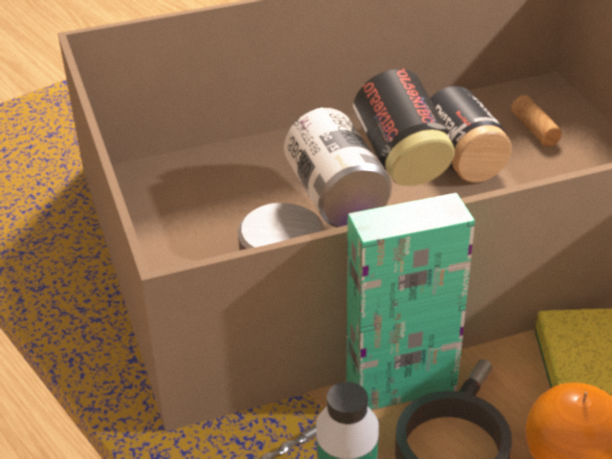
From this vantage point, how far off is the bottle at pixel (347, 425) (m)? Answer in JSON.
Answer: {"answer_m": 0.762}
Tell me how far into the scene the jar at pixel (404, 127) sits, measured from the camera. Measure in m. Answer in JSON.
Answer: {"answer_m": 0.965}
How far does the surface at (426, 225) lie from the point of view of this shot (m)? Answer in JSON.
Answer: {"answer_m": 0.777}
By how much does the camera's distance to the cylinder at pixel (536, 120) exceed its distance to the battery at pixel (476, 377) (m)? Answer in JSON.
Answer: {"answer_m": 0.287}
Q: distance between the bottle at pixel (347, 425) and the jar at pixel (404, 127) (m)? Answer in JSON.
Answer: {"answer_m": 0.318}
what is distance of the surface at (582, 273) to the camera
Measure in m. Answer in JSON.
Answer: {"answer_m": 0.931}
